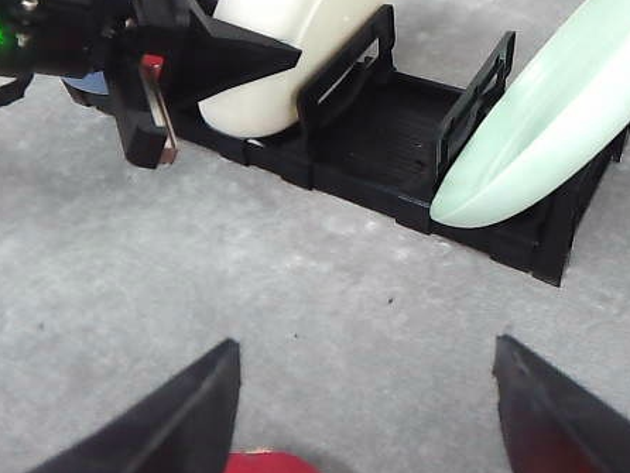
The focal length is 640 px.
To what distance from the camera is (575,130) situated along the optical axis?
0.233 meters

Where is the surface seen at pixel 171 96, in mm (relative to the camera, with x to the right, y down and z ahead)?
(-73, -71, 330)

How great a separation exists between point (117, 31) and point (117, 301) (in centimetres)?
17.0

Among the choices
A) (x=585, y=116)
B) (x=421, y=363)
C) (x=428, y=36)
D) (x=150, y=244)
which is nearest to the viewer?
(x=585, y=116)

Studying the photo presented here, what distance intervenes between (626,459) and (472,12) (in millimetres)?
503

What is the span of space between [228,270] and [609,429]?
0.322 metres

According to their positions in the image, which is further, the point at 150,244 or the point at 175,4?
the point at 150,244

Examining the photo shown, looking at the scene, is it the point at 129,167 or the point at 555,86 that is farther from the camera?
the point at 129,167

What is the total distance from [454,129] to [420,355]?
0.125m

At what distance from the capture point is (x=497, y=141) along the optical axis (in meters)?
0.368

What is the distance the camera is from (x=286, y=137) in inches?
16.92

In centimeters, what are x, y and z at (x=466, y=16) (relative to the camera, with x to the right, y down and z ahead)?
(12.7, -18.5, 52.0)

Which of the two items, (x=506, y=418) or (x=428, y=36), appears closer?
(x=506, y=418)

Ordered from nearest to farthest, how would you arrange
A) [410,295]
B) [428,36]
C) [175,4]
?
[175,4], [410,295], [428,36]

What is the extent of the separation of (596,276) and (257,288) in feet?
0.634

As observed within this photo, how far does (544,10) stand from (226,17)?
0.303 m

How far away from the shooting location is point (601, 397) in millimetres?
304

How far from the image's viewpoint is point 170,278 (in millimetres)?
398

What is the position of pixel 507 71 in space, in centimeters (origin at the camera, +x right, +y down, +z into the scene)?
(12.5, -10.7, 40.1)

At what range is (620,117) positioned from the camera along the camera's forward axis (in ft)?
0.765

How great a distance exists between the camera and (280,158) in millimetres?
425

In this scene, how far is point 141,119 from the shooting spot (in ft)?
0.914

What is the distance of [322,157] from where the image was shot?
421 mm
